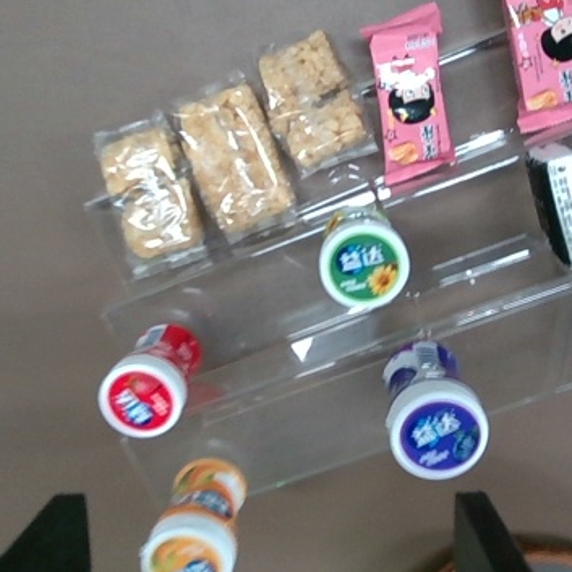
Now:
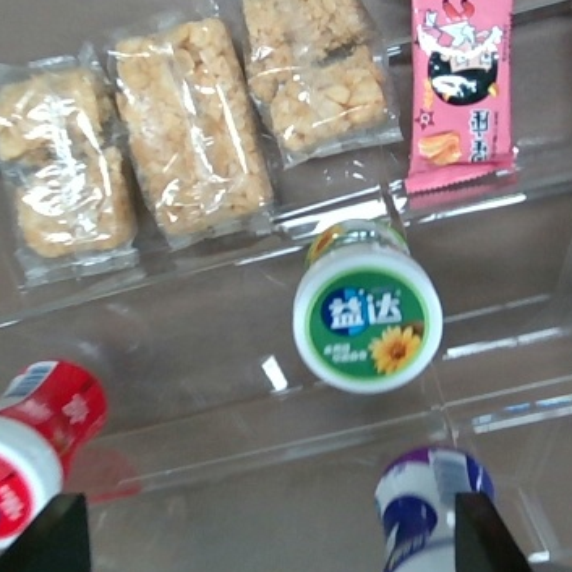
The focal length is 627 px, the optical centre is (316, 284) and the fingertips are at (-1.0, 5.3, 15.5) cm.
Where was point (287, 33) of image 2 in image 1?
[293, 88]
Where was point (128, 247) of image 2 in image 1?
[200, 245]
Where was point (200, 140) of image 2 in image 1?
[242, 166]
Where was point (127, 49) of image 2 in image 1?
[187, 111]
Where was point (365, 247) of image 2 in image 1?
[359, 221]
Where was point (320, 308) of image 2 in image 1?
[335, 260]
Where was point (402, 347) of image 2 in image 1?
[386, 278]
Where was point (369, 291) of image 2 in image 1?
[363, 246]
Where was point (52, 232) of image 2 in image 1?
[149, 240]
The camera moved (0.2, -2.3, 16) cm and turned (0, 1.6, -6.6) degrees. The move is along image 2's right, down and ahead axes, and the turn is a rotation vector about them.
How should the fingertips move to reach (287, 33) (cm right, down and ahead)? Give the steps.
Match in image 1: (293, 88)
Lens distortion: small
With the camera's turn undone = (293, 88) rotated by (0, -1.6, 6.6) degrees = (298, 85)
Disparity in y = 85 - 33 = 52 px
Pixels from centre = 85 - 284 = -199 px
Depth = (focal length * move down - pixels from centre * move ahead) / disparity = (627 * (-2.3) - (-199) * 16) / 52 = (-1442.1 - (-3184)) / 52 = 1741.9 / 52 = 33.5 cm
Right of the camera = (x - centre x) * depth / focal length = (287 - 316) * 33.5 / 627 = -1.5 cm
Down from the camera = (y - centre y) * depth / focal length = (33 - 284) * 33.5 / 627 = -13.4 cm
From the fingertips = (right, down, depth) - fingertips = (-1.5, -13.4, 33.5) - (-1.0, 5.3, 15.5) = (-0.5, -18.7, 18.0) cm
Between the fingers? no
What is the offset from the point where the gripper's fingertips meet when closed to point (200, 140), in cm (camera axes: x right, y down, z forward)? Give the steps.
Match in image 1: (242, 166)
Lens distortion: small, but the parallax is too slight for a reliable depth
Depth by eye ~ 33.5 cm
Right of the camera = (x - centre x) * depth / focal length = (200 - 316) * 33.5 / 627 = -6.2 cm
Down from the camera = (y - centre y) * depth / focal length = (140 - 284) * 33.5 / 627 = -7.7 cm
From the fingertips = (right, down, depth) - fingertips = (-6.2, -7.7, 33.5) - (-1.0, 5.3, 15.5) = (-5.2, -13.0, 18.0) cm
Between the fingers? no
